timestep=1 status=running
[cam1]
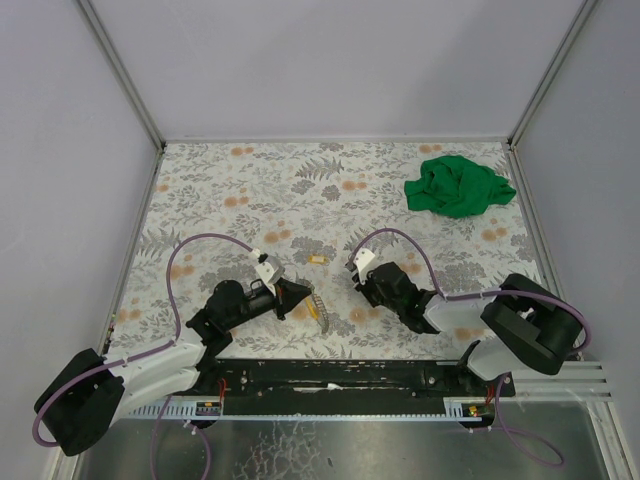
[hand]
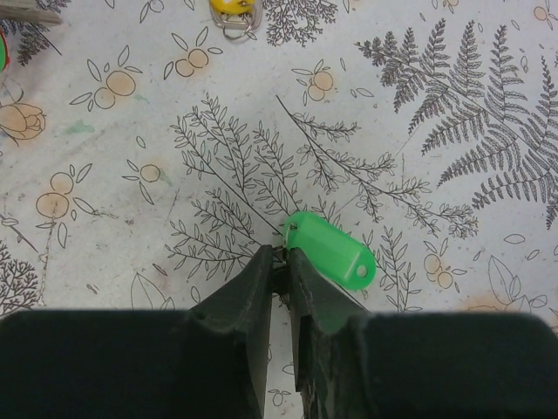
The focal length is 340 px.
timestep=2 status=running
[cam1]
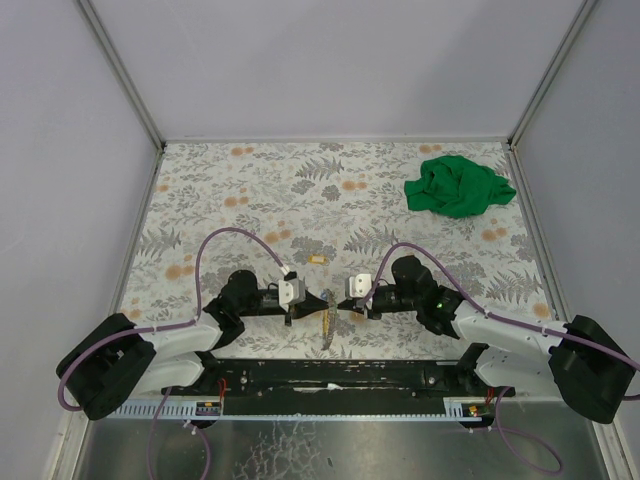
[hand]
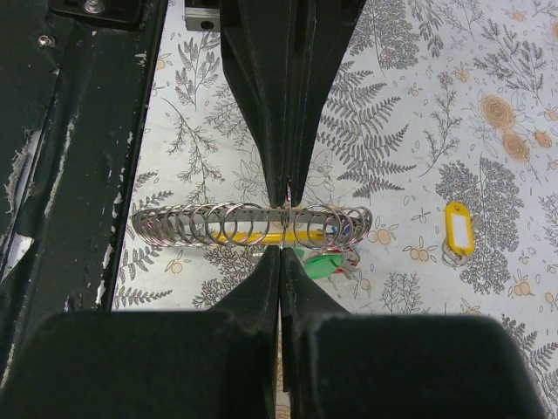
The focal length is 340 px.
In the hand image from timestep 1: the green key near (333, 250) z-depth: 14.7 centimeters
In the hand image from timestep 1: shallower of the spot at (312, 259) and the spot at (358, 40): The spot at (312, 259)
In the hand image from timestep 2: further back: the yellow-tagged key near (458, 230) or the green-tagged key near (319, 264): The yellow-tagged key
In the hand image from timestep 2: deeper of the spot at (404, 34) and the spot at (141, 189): The spot at (404, 34)
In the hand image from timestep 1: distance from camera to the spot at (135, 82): 15.3 centimeters
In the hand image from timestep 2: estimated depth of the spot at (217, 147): 27.1 centimeters
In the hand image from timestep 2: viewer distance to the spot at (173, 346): 3.2 centimeters
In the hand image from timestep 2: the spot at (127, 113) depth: 26.5 centimeters
